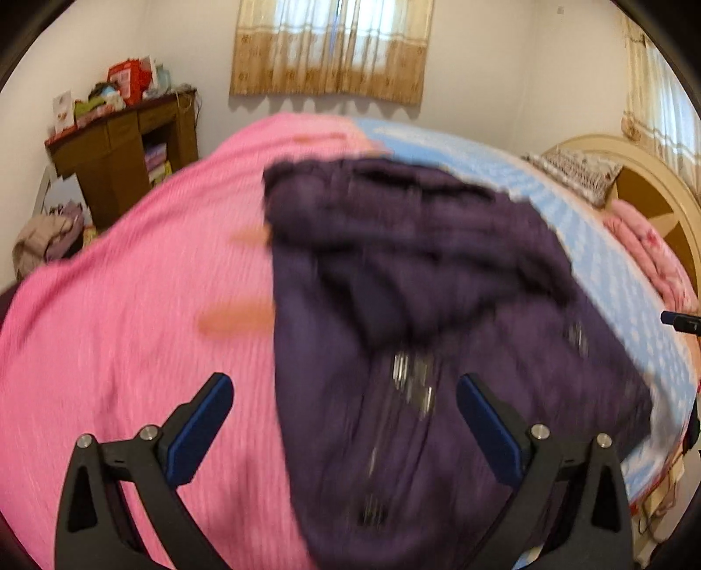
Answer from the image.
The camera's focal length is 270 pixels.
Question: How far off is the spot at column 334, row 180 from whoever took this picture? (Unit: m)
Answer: It's 0.285 meters away.

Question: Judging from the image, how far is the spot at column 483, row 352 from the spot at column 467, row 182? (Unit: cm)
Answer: My estimate is 33.3 centimeters.

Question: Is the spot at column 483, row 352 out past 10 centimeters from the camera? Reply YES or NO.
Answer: YES.

